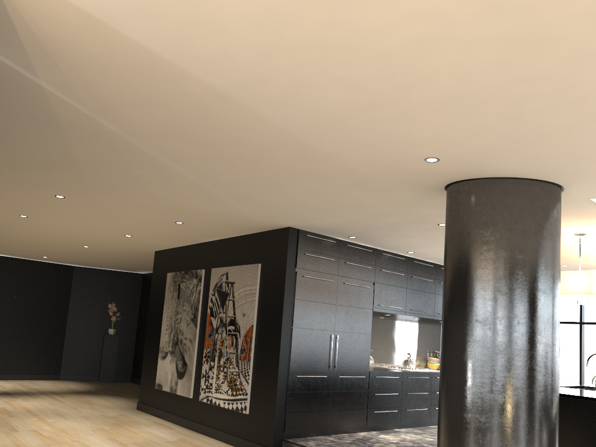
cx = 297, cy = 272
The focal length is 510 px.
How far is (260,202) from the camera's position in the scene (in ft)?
17.1

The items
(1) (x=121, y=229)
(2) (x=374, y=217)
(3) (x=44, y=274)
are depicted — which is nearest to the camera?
(2) (x=374, y=217)

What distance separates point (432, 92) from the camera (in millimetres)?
2688

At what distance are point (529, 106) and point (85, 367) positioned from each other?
39.2 ft

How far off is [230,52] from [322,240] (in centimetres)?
418

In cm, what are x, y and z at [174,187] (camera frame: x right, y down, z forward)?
(-118, -81, 488)

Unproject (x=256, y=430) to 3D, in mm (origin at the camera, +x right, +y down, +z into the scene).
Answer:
(-499, 1892, 6166)

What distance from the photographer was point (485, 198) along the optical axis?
12.9 feet

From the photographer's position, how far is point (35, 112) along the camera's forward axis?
333cm

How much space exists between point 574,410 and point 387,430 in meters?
2.88

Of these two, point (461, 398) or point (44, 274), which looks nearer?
point (461, 398)

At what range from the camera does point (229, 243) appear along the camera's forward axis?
7202mm

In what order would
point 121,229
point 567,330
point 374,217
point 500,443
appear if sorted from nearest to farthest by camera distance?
point 500,443, point 374,217, point 121,229, point 567,330

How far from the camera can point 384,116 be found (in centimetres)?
301

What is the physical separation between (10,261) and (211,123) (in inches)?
402

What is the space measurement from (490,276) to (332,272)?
9.68 ft

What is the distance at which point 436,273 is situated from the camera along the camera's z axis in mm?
8103

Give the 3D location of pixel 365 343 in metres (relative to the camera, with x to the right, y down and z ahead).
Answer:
(0.91, 0.96, 6.96)

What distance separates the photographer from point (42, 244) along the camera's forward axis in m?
9.24

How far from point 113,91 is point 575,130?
2693 mm

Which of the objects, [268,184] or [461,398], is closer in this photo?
[461,398]

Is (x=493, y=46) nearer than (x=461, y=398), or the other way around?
(x=493, y=46)

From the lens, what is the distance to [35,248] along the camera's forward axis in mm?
9928
